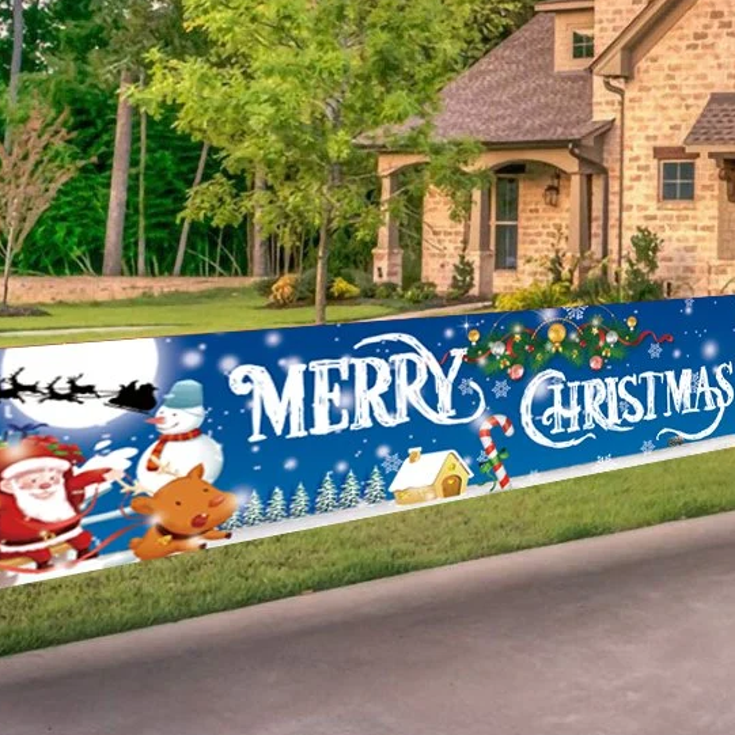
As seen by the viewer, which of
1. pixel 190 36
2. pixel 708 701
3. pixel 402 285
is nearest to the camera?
pixel 708 701

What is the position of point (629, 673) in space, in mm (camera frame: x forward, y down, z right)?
(6986, 1346, 1155)

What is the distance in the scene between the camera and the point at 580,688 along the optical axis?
677 centimetres

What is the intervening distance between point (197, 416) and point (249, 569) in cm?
152

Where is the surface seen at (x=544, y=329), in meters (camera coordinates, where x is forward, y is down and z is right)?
(10.13, -0.24, 1.13)

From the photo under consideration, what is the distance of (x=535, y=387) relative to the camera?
1005 cm

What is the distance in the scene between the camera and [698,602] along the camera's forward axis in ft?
27.0

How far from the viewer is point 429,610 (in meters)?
8.11

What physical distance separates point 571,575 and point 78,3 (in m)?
34.3

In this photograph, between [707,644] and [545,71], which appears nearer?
[707,644]

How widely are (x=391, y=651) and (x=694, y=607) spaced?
174cm

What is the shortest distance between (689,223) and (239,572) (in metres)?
19.6

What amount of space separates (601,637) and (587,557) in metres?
1.82

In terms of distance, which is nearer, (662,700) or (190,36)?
(662,700)

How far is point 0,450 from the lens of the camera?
23.6 feet

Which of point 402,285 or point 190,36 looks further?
point 190,36

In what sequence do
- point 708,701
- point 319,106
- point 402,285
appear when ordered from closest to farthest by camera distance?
point 708,701 < point 319,106 < point 402,285

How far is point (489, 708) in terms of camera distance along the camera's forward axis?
21.4ft

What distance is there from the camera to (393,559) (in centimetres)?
949

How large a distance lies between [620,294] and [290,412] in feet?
63.9

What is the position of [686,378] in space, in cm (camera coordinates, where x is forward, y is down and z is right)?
(1119, 8, 227)

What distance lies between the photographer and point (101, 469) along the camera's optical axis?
7.63m

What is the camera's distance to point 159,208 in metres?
39.5
